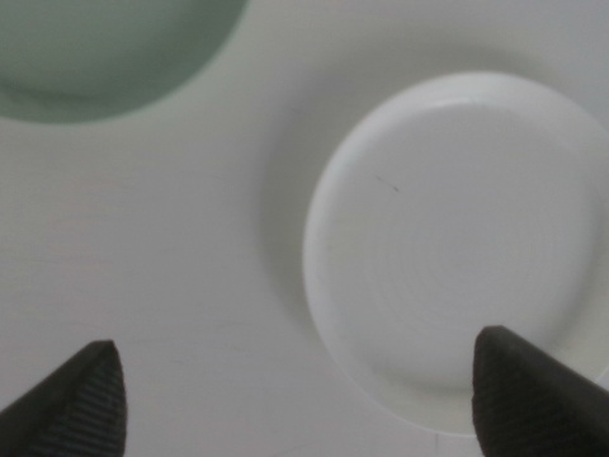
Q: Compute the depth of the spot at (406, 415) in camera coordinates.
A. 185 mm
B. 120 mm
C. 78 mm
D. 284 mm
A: D. 284 mm
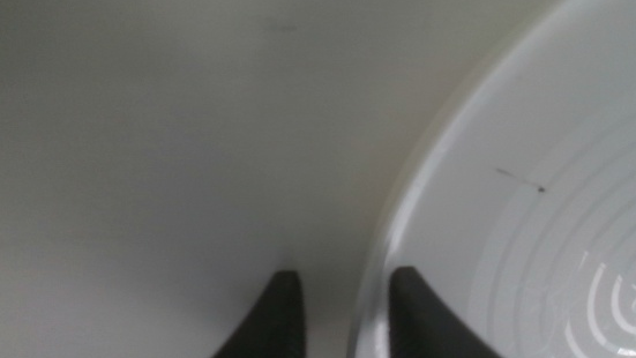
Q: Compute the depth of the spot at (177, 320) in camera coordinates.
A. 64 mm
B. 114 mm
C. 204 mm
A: B. 114 mm
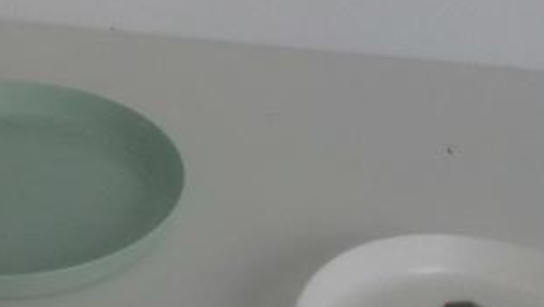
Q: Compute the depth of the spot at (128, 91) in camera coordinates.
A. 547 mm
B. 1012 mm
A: A. 547 mm
